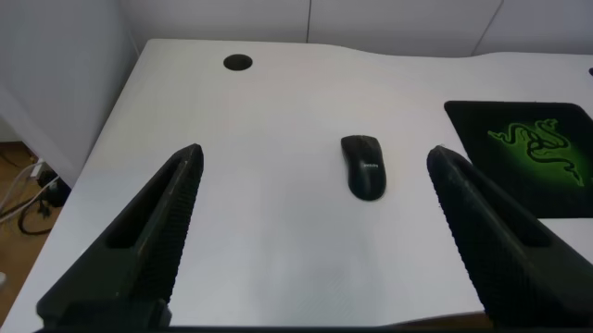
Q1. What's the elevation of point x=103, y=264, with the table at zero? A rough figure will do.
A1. 288 millimetres

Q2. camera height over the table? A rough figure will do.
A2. 359 millimetres

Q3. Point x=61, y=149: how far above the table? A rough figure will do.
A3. 47 millimetres

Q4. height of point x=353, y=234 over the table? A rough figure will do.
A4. 0 millimetres

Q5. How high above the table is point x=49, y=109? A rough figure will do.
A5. 89 millimetres

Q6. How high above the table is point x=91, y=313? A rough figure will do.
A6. 290 millimetres

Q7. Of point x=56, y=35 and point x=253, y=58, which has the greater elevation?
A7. Point x=56, y=35

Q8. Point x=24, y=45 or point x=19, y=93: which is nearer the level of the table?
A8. Point x=19, y=93

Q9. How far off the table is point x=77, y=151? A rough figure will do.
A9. 18 millimetres

